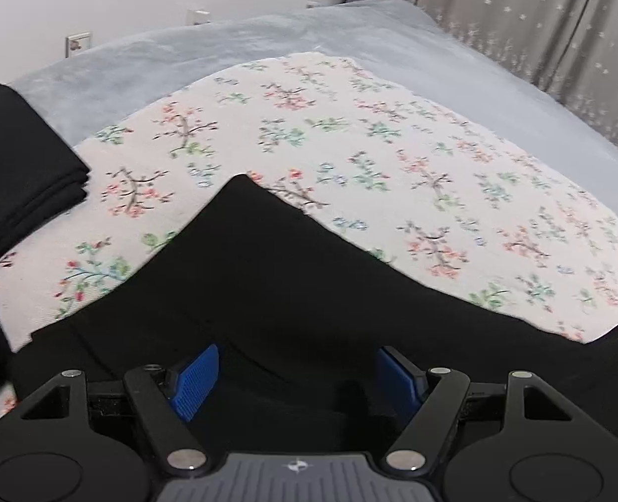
I need to know which is nearer the camera, the point at <480, 236> or the point at <71, 13>.
=> the point at <480, 236>
Determine whether the point at <59, 328> is positioned at a distance of less than 2 inches from the camera.
=> no
Verify: the point at <230, 322> has smaller depth from the camera than the point at <460, 182>.
=> yes
What's the depth of the point at <88, 182> in this frame?
=> 8 inches
Taking depth into account, what's the distance between the point at <59, 328> and the point at <460, 182>?
=> 13 inches
